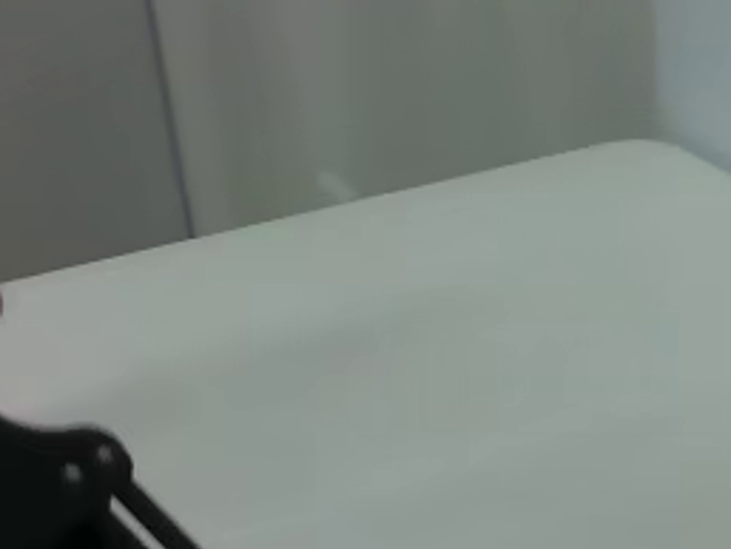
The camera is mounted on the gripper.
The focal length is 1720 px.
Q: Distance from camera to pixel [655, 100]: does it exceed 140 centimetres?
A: No.
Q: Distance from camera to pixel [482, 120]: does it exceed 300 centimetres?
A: No.
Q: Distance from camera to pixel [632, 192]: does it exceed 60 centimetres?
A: Yes.
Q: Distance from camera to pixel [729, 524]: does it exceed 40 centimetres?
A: Yes.
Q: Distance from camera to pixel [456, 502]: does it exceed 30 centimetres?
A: Yes.
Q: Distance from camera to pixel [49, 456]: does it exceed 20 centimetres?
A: Yes.
